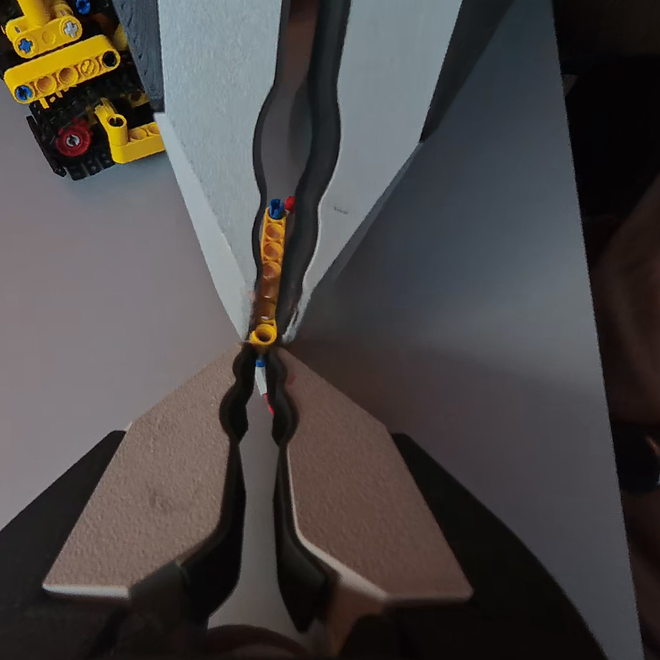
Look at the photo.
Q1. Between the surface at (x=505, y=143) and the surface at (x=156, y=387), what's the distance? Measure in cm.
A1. 18.4

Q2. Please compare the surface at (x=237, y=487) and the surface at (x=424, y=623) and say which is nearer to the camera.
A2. surface at (x=424, y=623)

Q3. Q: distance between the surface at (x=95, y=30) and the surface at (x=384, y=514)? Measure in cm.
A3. 18.8

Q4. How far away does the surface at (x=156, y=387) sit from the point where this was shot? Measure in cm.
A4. 15.2

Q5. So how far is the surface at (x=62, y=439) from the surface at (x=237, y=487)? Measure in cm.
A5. 9.6

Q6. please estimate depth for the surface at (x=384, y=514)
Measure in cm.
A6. 7.5

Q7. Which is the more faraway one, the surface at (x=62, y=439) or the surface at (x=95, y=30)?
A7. surface at (x=95, y=30)

